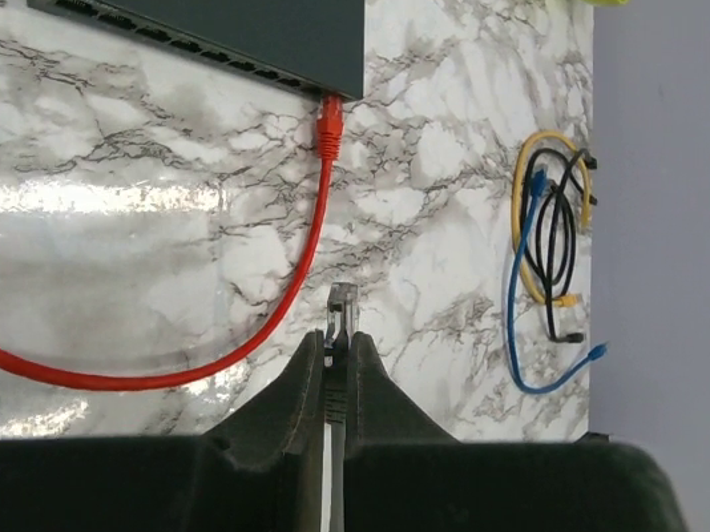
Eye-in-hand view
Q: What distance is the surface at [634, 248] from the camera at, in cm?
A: around 70.1 cm
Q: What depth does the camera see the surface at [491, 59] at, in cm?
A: around 46.4 cm
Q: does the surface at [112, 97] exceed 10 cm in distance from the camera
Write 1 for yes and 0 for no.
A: 1
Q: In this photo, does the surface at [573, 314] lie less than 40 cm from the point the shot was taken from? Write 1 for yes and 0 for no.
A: 0
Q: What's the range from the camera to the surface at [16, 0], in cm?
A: around 18.8 cm
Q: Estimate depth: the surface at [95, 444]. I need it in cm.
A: around 3.4 cm
